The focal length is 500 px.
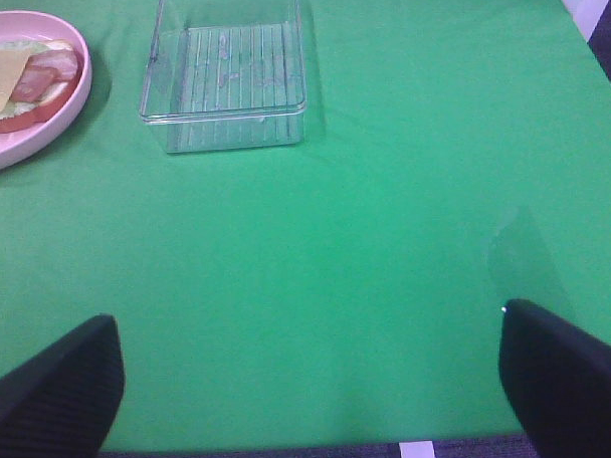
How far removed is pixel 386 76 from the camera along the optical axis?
1.541 feet

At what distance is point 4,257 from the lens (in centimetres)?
38.2

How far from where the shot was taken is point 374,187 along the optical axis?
1.316 feet

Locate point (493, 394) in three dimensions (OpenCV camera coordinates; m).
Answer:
(0.115, 0.101, 0.313)

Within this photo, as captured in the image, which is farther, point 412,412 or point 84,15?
point 84,15

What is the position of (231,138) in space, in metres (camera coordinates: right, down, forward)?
(-0.061, -0.076, 0.416)

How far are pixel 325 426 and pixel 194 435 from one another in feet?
0.26

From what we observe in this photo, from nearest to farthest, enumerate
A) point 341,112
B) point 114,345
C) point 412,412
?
point 114,345
point 412,412
point 341,112

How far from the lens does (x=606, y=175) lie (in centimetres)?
39.7

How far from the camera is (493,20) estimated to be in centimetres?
50.6

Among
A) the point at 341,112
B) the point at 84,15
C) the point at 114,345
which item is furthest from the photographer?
the point at 84,15

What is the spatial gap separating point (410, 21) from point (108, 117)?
0.31 meters

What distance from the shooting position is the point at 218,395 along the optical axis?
0.32m

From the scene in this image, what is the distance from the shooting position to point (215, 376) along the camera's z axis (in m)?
0.33

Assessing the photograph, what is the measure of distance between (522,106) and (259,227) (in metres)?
0.25

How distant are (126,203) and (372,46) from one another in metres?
0.28

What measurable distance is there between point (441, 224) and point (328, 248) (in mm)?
88

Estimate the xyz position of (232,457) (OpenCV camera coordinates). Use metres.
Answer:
(-0.043, 0.134, 0.303)

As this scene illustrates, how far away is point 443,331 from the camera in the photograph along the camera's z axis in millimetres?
335

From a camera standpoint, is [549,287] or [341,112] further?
[341,112]

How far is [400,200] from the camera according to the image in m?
0.39

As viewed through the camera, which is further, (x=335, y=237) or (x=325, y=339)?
(x=335, y=237)

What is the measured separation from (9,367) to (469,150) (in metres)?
0.38
